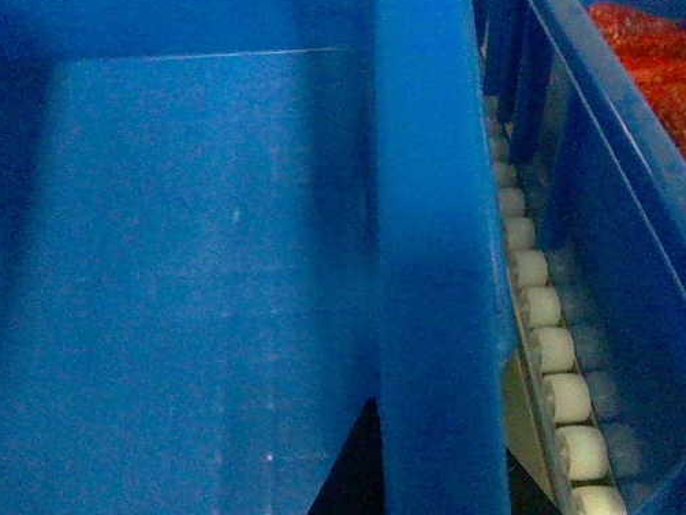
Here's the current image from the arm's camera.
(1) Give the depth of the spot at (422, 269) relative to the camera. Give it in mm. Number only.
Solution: 71
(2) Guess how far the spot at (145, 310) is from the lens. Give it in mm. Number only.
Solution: 245
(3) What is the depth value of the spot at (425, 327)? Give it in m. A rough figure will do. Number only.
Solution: 0.07
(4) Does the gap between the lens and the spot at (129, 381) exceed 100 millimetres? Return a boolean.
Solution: true
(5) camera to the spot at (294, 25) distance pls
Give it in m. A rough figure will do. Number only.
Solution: 0.29
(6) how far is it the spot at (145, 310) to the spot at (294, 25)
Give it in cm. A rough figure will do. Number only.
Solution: 16
